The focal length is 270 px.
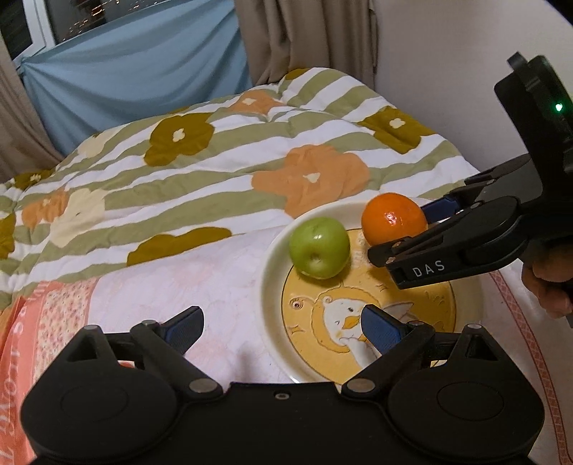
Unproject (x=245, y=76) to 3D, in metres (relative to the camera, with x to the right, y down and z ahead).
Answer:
(-0.189, -0.898, 1.174)

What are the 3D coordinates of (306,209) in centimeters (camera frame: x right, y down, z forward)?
(5.2, -8.3, 56.6)

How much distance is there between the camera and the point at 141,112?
3.663 ft

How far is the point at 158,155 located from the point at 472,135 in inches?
42.52

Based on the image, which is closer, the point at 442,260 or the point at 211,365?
the point at 442,260

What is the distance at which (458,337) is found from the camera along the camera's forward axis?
0.082 m

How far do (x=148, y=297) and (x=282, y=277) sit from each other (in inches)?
5.72

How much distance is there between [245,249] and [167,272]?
91 millimetres

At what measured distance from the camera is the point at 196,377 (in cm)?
6.6

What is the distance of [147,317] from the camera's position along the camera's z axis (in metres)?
0.242

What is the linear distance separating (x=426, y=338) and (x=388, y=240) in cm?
12.7

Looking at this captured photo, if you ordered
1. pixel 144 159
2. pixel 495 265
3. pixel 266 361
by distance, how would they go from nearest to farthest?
pixel 495 265
pixel 266 361
pixel 144 159

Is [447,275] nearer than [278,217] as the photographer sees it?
Yes

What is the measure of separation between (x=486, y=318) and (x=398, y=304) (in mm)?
101

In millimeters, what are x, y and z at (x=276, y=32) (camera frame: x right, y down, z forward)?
(-22, -854, 795)

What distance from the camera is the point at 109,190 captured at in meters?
0.680

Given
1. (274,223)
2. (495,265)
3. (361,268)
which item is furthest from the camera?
(274,223)

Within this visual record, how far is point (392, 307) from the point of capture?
0.218 meters

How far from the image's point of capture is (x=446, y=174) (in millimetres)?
534

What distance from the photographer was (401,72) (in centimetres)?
92.1

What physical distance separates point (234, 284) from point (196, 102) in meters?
1.286

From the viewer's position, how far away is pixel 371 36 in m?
0.920
